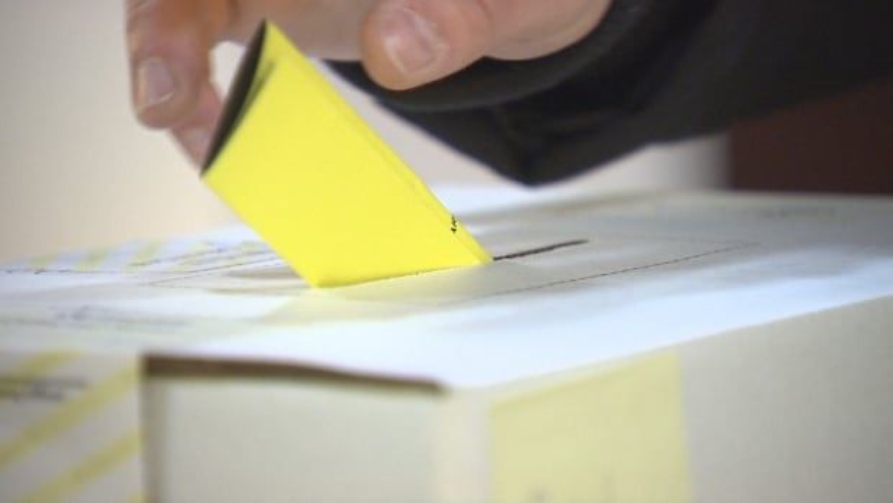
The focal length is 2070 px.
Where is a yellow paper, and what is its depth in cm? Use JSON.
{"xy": [324, 179], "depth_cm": 53.4}
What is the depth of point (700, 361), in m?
0.49
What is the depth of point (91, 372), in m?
0.47
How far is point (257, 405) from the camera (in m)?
0.45
